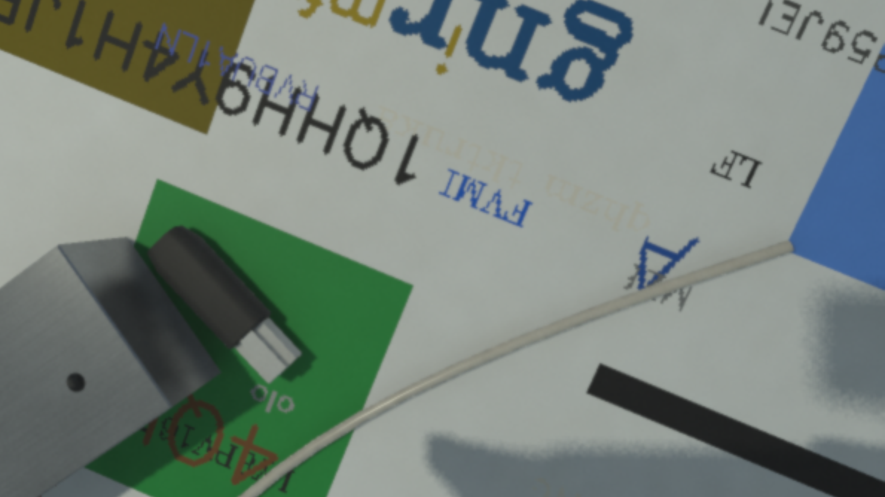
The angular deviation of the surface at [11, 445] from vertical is 90 deg.
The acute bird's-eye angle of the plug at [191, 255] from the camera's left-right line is 47 deg.
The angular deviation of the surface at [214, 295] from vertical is 89 deg.
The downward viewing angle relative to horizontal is 85 deg.
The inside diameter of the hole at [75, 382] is 0.5 cm.
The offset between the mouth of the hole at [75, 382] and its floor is 0.5 cm.
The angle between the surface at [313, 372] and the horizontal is 0 deg.
